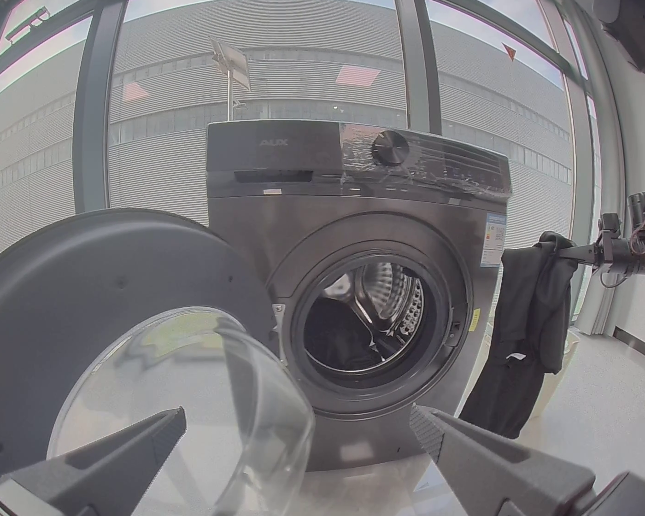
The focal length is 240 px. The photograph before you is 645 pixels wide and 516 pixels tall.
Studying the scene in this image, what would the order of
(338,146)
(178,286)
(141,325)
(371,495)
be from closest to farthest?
(141,325) → (178,286) → (338,146) → (371,495)

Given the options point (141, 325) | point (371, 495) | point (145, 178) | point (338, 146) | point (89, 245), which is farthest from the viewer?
point (145, 178)

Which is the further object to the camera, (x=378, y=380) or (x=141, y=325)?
(x=378, y=380)

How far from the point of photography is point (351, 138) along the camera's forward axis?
374 millimetres

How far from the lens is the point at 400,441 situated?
532 mm

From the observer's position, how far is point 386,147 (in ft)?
1.221

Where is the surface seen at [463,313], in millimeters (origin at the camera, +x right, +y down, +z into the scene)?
(312, 113, 482)

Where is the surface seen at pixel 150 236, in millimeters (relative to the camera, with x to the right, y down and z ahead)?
(-134, -20, 160)

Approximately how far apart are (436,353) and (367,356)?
0.196 metres

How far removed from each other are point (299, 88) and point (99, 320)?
115.8 cm

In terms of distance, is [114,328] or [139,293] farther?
[139,293]

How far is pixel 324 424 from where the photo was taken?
1.592ft

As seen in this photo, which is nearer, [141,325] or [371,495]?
[141,325]

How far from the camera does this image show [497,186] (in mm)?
424

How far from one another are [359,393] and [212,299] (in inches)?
16.36

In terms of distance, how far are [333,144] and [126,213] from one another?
1.017 feet

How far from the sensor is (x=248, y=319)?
11.46 inches

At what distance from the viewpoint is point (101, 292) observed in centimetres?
11.4

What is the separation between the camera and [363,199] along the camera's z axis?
1.291 feet

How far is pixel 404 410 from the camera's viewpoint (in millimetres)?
511

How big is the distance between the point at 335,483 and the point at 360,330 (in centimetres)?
45.4

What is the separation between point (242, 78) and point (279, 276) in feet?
3.353

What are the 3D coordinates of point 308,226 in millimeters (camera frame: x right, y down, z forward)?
(-22, -51, 389)
